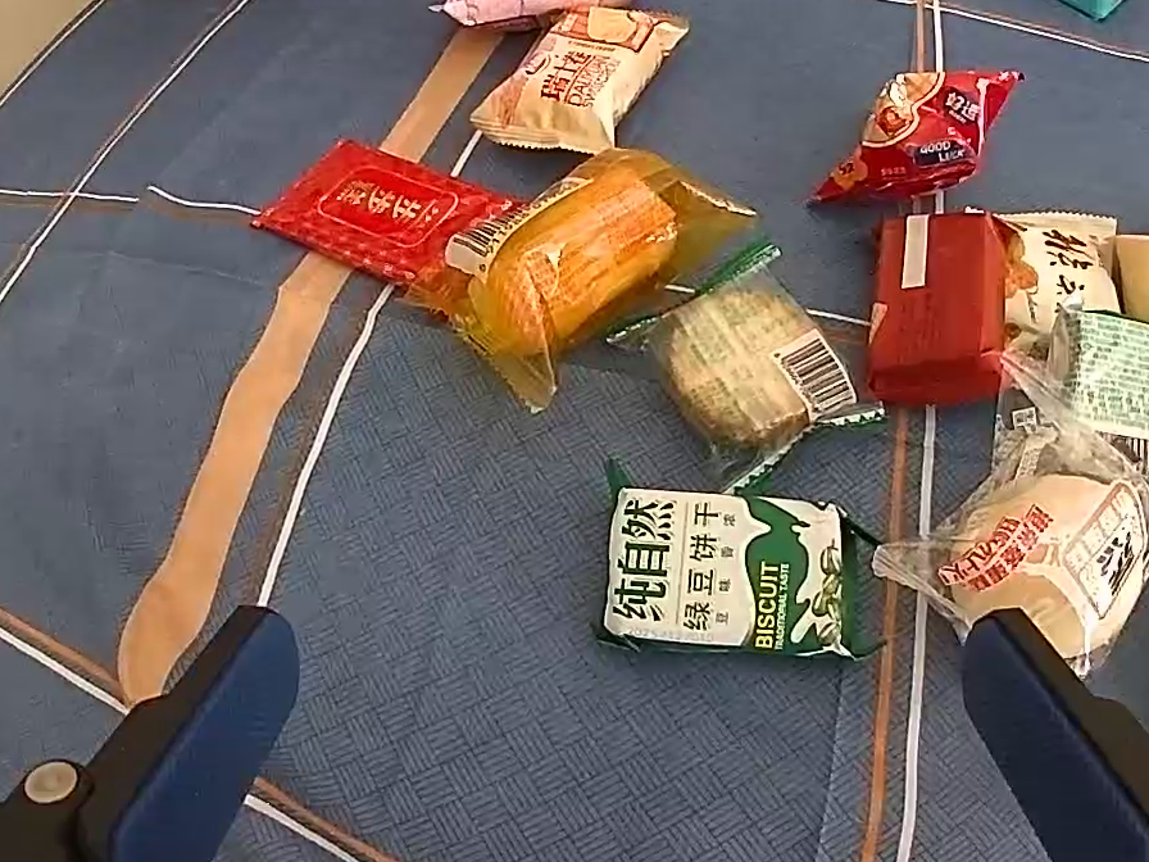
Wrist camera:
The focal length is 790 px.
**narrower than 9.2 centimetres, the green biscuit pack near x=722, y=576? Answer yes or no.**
Yes

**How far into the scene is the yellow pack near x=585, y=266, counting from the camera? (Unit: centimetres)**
24 centimetres

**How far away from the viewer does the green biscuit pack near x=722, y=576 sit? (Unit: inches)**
8 inches

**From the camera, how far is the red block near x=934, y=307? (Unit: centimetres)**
23 centimetres

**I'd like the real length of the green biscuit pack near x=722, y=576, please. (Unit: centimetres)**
6 centimetres

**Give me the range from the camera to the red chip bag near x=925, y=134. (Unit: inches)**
10 inches

